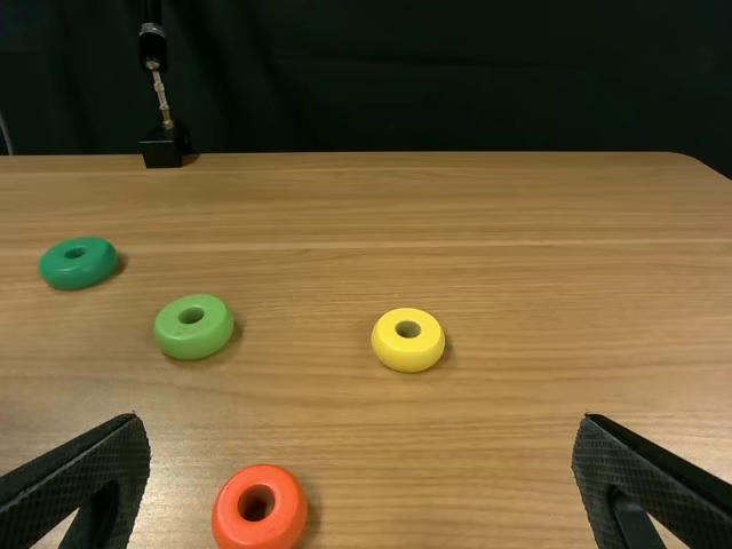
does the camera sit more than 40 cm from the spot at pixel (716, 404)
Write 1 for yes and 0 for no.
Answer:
0
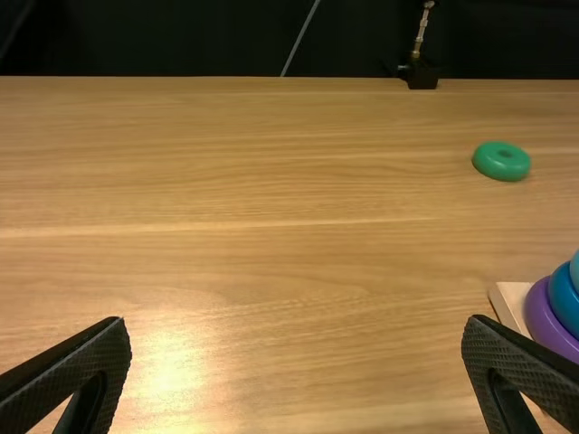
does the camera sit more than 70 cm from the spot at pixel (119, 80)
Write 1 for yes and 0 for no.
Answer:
0
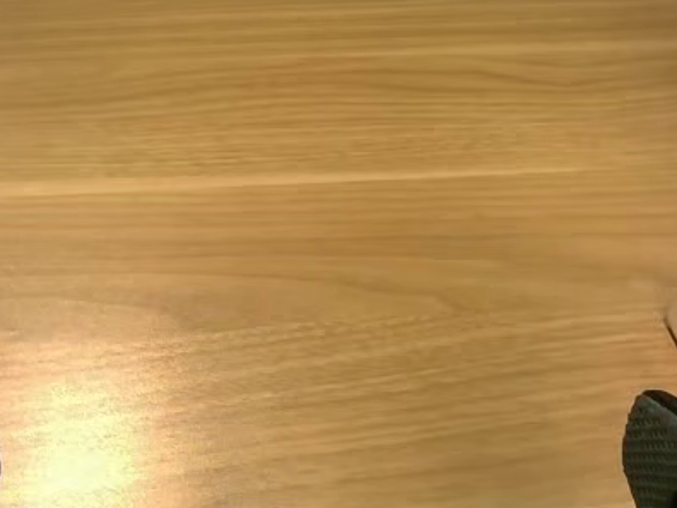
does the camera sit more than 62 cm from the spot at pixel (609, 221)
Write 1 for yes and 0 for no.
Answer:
0
